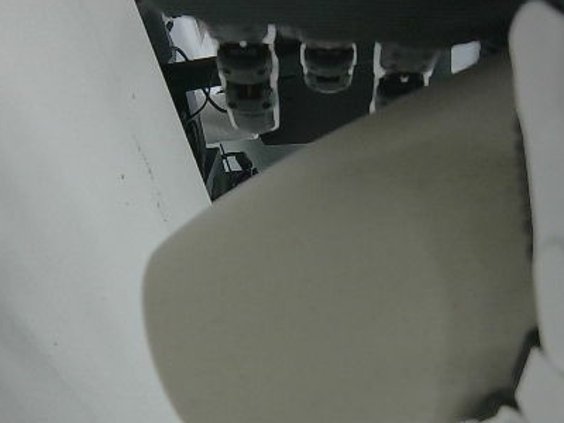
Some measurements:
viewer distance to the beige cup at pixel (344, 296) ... 11.1cm
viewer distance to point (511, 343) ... 10.4cm
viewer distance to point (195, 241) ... 13.1cm
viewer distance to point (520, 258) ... 10.2cm
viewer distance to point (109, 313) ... 53.0cm
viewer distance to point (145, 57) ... 66.8cm
